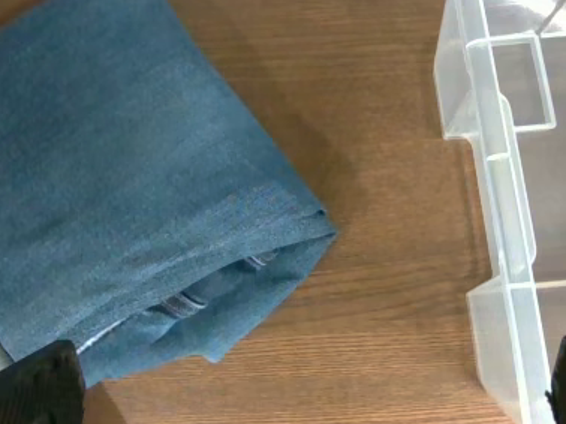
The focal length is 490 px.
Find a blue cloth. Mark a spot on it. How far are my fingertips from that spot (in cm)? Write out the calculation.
Where the fingertips would meet: pixel (317, 365), depth ≈ 9.5 cm
Blue cloth: pixel (135, 229), depth ≈ 26.9 cm
Forward = object depth - fingertip depth = 26.9 - 9.5 = 17.4 cm
Right of the fingertips ≈ -10.3 cm
Down from the fingertips ≈ -1.3 cm
Straight-line distance = √(forward² + right² + down²) = √(17.4² + (-10.3)² + (-1.3)²) = 20.3 cm
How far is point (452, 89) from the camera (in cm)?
30.6
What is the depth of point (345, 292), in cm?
31.6
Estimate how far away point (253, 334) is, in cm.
31.3
